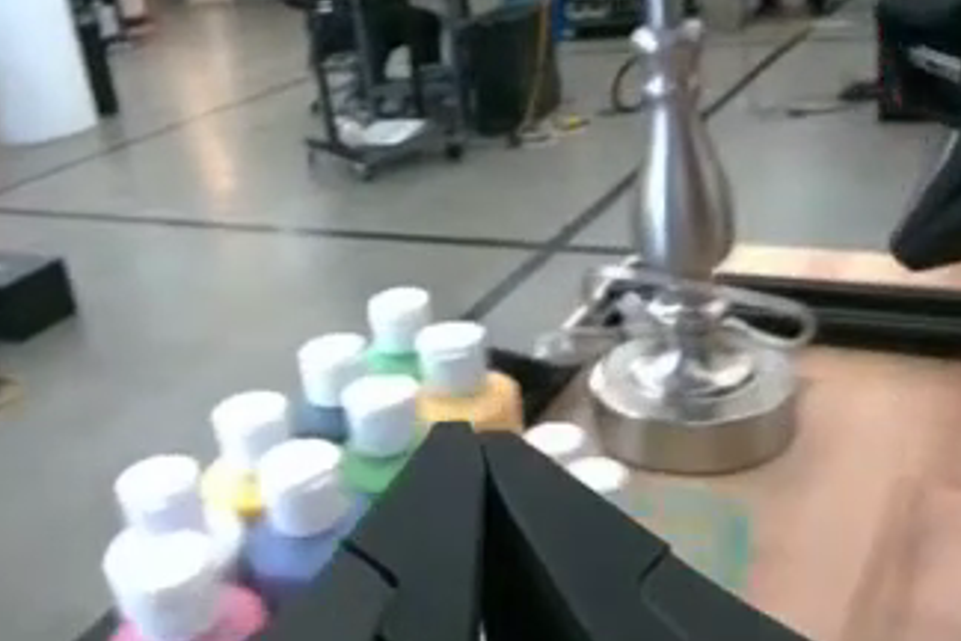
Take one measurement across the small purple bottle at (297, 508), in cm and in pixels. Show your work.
Actual size: about 4.8 cm
Endpoints: (244, 562), (340, 466)
Apparent size = sqrt((340 - 244)^2 + (562 - 466)^2) = 136 px
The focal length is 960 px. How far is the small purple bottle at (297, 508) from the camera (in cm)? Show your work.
Distance from the camera = focal length * actual size / apparent size = 960 * 4.8 / 136 = 33.9 cm
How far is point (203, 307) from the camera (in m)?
3.34
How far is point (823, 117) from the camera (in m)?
4.18
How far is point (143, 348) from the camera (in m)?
3.09
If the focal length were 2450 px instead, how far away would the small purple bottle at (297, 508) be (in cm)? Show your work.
Distance from the camera = focal length * actual size / apparent size = 2450 * 4.8 / 136 = 86.5 cm
